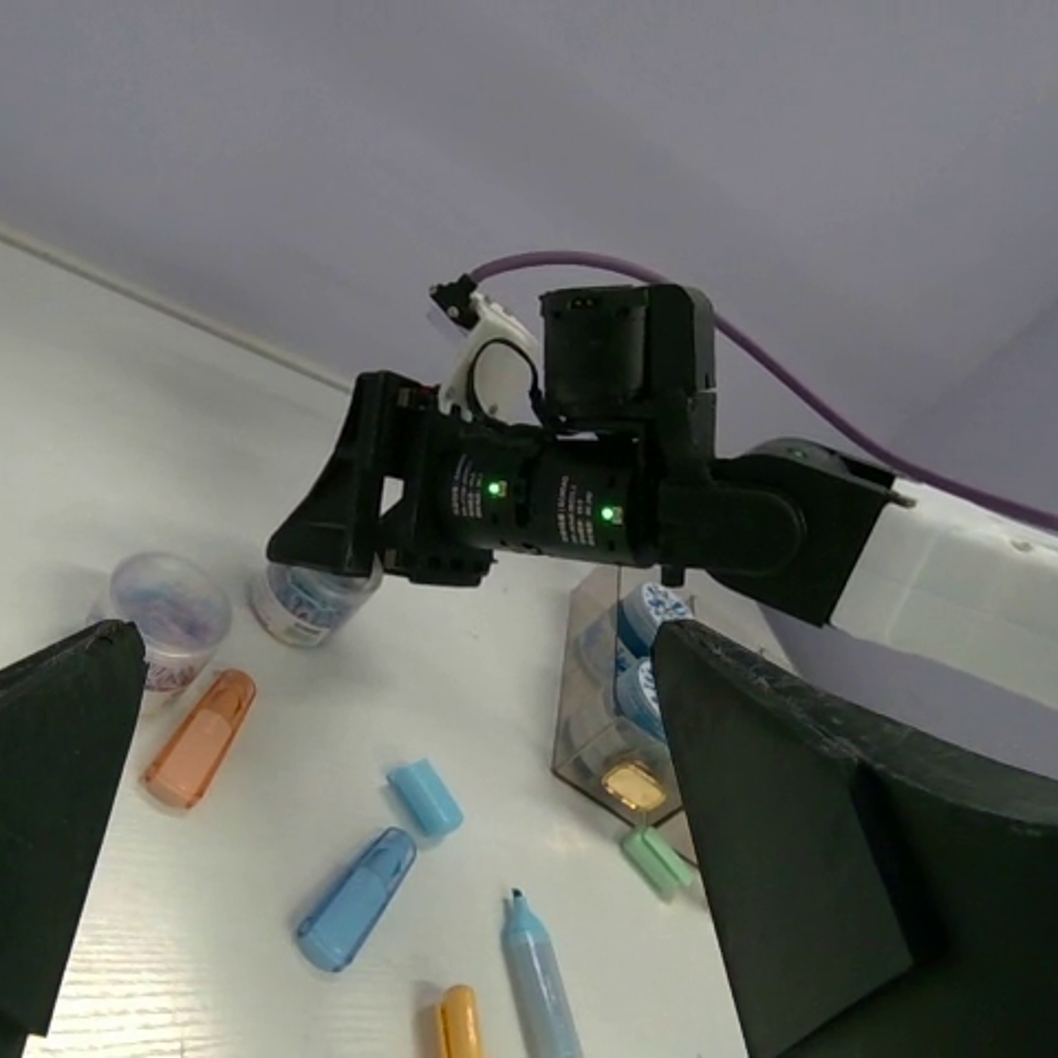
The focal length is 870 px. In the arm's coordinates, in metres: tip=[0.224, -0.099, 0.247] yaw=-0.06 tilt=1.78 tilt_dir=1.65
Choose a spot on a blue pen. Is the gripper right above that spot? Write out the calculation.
Blue pen: pixel (538, 986)
Going straight down, the gripper lands: below the image
Offset right in the image ~ 0.229 m
Offset up in the image ~ 0.096 m
Image right, in the arm's axes = (cos(yaw), sin(yaw)) = (cos(-0.06), sin(-0.06)) = (0.998, -0.060)
Image up, in the arm's axes = (-sin(yaw), cos(yaw)) = (0.060, 0.998)
Move = offset right * image right + offset up * image up = 0.229 * (0.998, -0.060) + 0.096 * (0.060, 0.998) = (0.234, 0.082) m
Goal = tip + move = (0.224, -0.099) + (0.234, 0.082) = (0.458, -0.017) m
Length of the move = sqrt(0.234**2 + 0.082**2) = 0.248 m
Lined up (within 0.02 m)? 0.248 >= 0.02, so no
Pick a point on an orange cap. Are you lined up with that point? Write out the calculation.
Orange cap: pixel (181, 772)
Going straight down, the gripper lands: below the image
Offset right in the image ~ 0.030 m
Offset up in the image ~ 0.138 m
Image right, in the arm's axes = (cos(yaw), sin(yaw)) = (cos(-0.06), sin(-0.06)) = (0.998, -0.060)
Image up, in the arm's axes = (-sin(yaw), cos(yaw)) = (0.060, 0.998)
Move = offset right * image right + offset up * image up = 0.030 * (0.998, -0.060) + 0.138 * (0.060, 0.998) = (0.038, 0.136) m
Goal = tip + move = (0.224, -0.099) + (0.038, 0.136) = (0.262, 0.037) m
Length of the move = sqrt(0.038**2 + 0.136**2) = 0.141 m
Lined up (within 0.02 m)? 0.141 >= 0.02, so no
